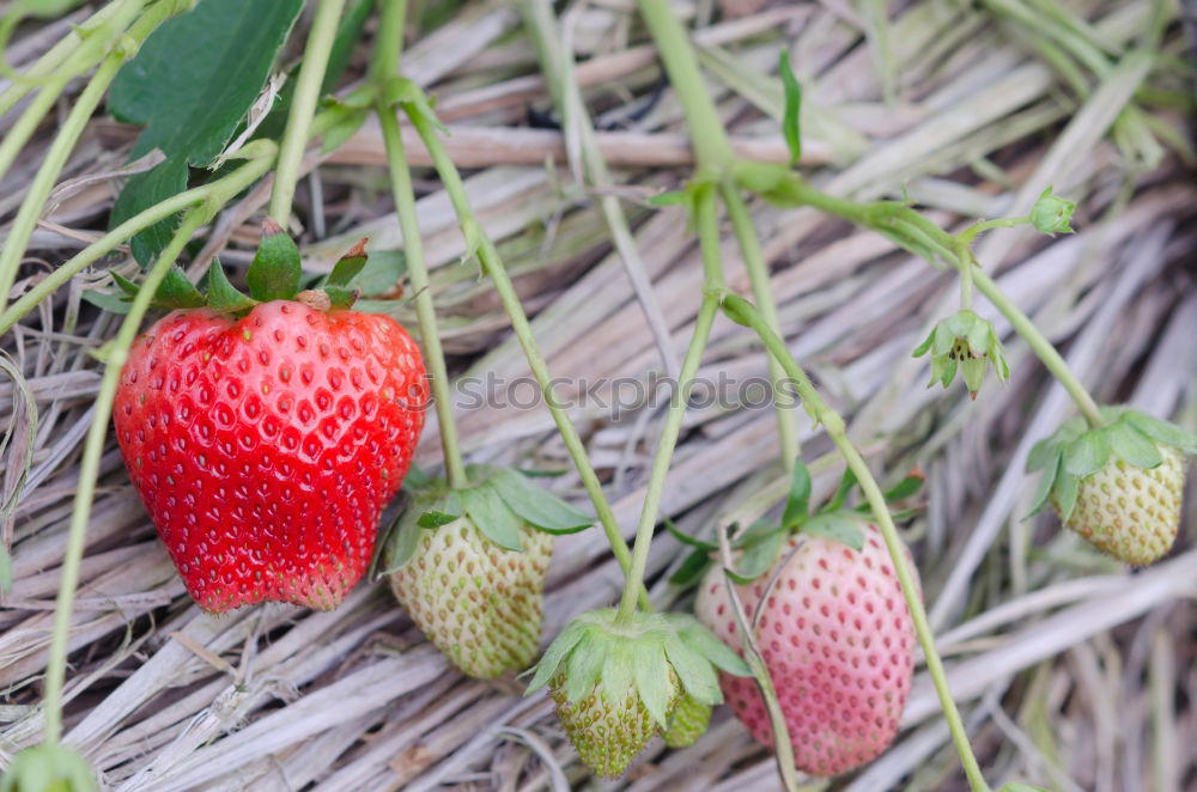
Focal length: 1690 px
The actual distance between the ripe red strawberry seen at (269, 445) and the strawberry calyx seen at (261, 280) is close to 1.9 cm.
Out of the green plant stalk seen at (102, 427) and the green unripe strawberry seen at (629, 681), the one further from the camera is the green unripe strawberry.
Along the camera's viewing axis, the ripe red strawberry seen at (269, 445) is 19.5 cm out.
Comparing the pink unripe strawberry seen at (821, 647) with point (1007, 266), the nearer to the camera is the pink unripe strawberry seen at (821, 647).
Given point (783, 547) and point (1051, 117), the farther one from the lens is point (1051, 117).
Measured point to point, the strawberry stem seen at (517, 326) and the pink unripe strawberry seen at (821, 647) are 5.8 cm apart.
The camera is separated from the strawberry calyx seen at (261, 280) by 19.7 cm.
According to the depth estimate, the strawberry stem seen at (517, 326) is 20.7 cm from the camera.
